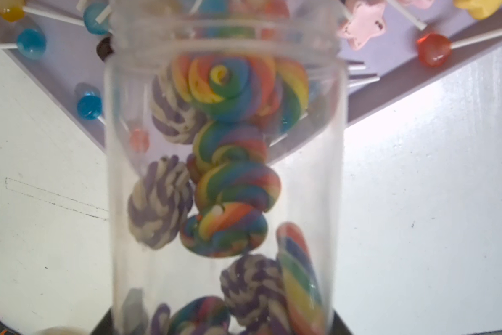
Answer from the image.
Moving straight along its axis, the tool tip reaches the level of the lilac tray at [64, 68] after 11 centimeters.
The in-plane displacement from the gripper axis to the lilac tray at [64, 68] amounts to 10 centimeters to the left and 5 centimeters up.
